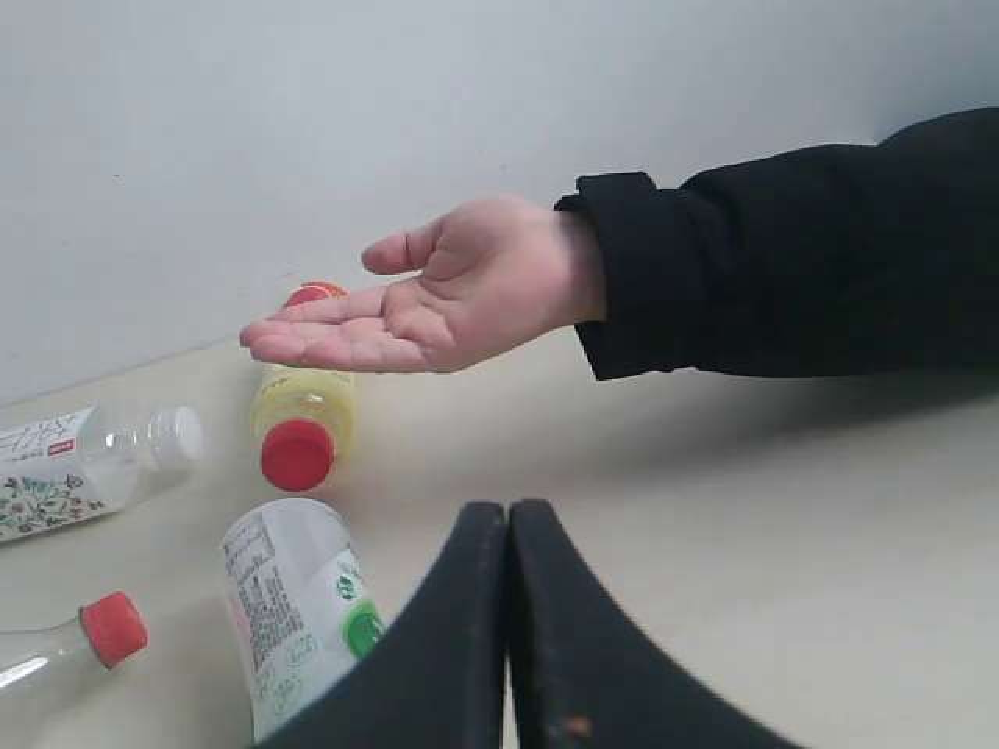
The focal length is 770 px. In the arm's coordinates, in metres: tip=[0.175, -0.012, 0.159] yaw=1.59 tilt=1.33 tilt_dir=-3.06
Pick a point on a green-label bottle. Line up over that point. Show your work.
Green-label bottle: pixel (298, 610)
Where the gripper would land: below the picture
Gap right in the picture ≈ -0.114 m
Gap up in the picture ≈ 0.113 m
Picture right, in the arm's axes = (cos(yaw), sin(yaw)) = (cos(1.59), sin(1.59)) = (-0.019, 1.000)
Picture up, in the arm's axes = (-sin(yaw), cos(yaw)) = (-1.000, -0.019)
Move = gap right × picture right + gap up × picture up = -0.114 × (-0.019, 1.000) + 0.113 × (-1.000, -0.019) = (-0.111, -0.116) m
Target = tip + move = (0.175, -0.012) + (-0.111, -0.116) = (0.064, -0.128) m
Length of the move = √((-0.111)² + (-0.116)²) = 0.161 m
Already lined up (within 0.02 m)? 0.161 ≥ 0.02, so no
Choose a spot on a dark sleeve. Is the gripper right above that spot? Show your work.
Dark sleeve: pixel (781, 258)
Where the gripper would land: below the picture
Gap right in the picture ≈ 0.101 m
Gap up in the picture ≈ 0.201 m
Picture right, in the arm's axes = (cos(yaw), sin(yaw)) = (cos(1.59), sin(1.59)) = (-0.019, 1.000)
Picture up, in the arm's axes = (-sin(yaw), cos(yaw)) = (-1.000, -0.019)
Move = gap right × picture right + gap up × picture up = 0.101 × (-0.019, 1.000) + 0.201 × (-1.000, -0.019) = (-0.203, 0.097) m
Target = tip + move = (0.175, -0.012) + (-0.203, 0.097) = (-0.028, 0.085) m
Length of the move = √((-0.203)² + 0.097²) = 0.225 m
Lined up (within 0.02 m)? 0.225 ≥ 0.02, so no
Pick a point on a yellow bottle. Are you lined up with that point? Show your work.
Yellow bottle: pixel (305, 412)
Where the gripper would land: below the picture
Gap right in the picture ≈ -0.159 m
Gap up in the picture ≈ 0.281 m
Picture right, in the arm's axes = (cos(yaw), sin(yaw)) = (cos(1.59), sin(1.59)) = (-0.019, 1.000)
Picture up, in the arm's axes = (-sin(yaw), cos(yaw)) = (-1.000, -0.019)
Move = gap right × picture right + gap up × picture up = -0.159 × (-0.019, 1.000) + 0.281 × (-1.000, -0.019) = (-0.278, -0.164) m
Target = tip + move = (0.175, -0.012) + (-0.278, -0.164) = (-0.103, -0.176) m
Length of the move = √((-0.278)² + (-0.164)²) = 0.323 m
Lined up (within 0.02 m)? 0.323 ≥ 0.02, so no
